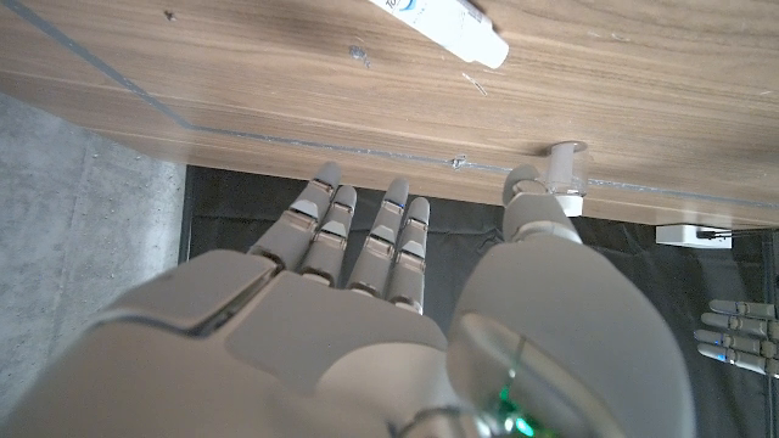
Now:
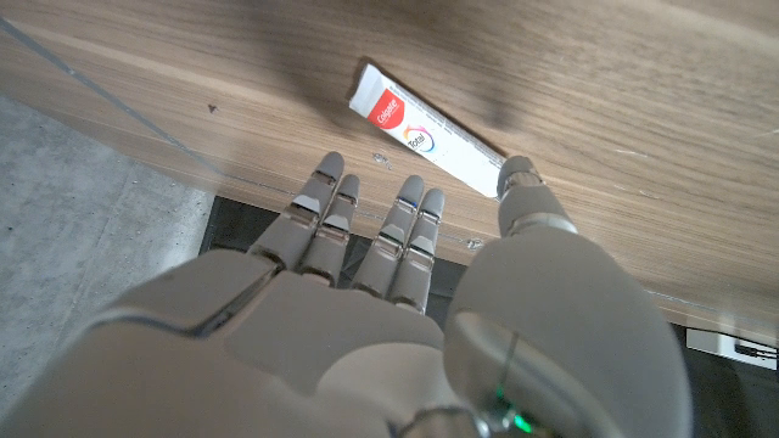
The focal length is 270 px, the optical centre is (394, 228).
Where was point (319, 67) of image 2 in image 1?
out of view
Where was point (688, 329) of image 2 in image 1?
[657, 226]
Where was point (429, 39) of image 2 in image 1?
out of view
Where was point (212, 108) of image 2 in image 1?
[169, 17]
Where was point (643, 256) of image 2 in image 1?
[616, 133]
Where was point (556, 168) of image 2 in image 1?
[533, 20]
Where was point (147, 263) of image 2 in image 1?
[129, 243]
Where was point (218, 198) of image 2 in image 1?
[190, 168]
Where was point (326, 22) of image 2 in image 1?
out of view
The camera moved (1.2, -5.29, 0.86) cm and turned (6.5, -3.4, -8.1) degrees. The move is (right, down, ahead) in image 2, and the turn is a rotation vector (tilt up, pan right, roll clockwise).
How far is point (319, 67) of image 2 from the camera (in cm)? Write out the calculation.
Same point in image 1: out of view, so can't triangulate
Depth ~ 13.9 cm
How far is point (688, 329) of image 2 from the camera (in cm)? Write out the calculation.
Same point in image 1: (657, 226)
Lens distortion: small, but non-square pixels can throw off triangulation
Depth ~ 68.8 cm
